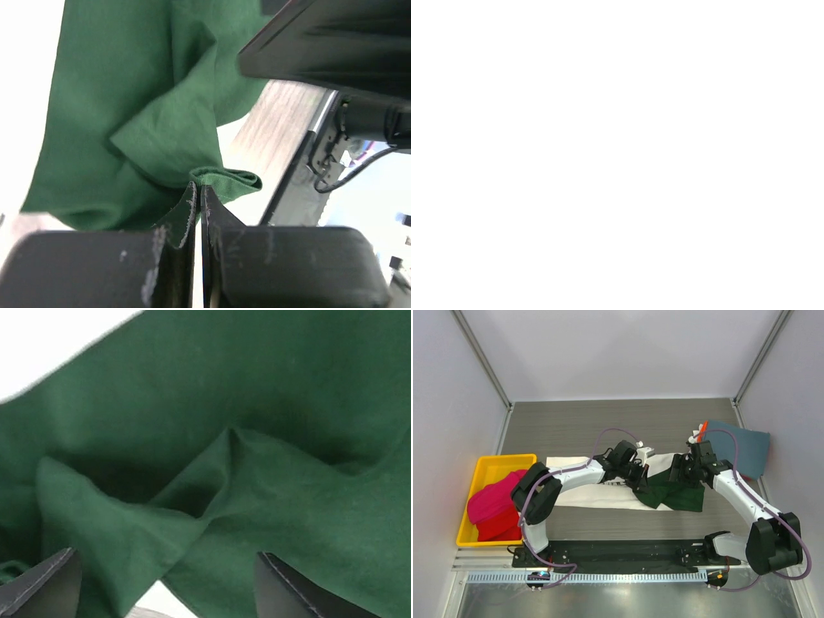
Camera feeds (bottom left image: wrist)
Tell me the gap between the fingertips and the green cloth at [282, 451]. [inches]

2.9 inches

